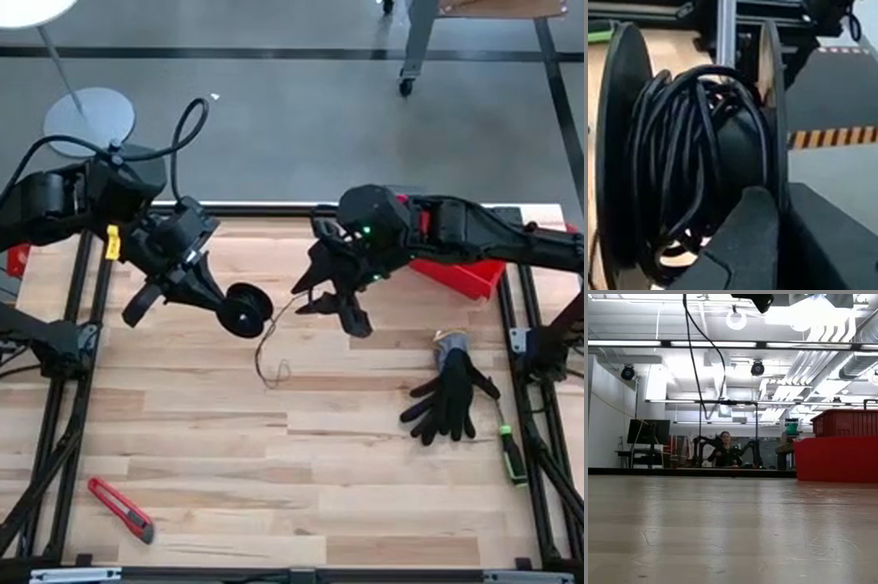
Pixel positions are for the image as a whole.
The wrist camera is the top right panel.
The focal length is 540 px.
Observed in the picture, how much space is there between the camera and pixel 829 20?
914 millimetres

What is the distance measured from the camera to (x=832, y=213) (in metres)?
0.09

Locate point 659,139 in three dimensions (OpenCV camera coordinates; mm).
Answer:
(-16, -1, 115)

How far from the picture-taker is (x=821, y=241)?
0.255 feet

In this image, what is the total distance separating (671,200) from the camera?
0.11 meters

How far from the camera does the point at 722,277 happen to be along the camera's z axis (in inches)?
2.66

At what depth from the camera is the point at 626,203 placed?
0.11 meters

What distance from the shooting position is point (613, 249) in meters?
0.11

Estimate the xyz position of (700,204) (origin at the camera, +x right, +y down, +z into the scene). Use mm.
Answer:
(-7, 12, 110)

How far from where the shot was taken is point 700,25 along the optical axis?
799 millimetres

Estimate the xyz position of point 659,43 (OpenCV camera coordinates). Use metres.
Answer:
(-0.106, -0.147, 0.763)

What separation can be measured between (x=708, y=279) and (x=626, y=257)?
50 millimetres

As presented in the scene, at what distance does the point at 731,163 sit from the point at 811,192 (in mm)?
21

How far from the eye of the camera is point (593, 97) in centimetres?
65.2
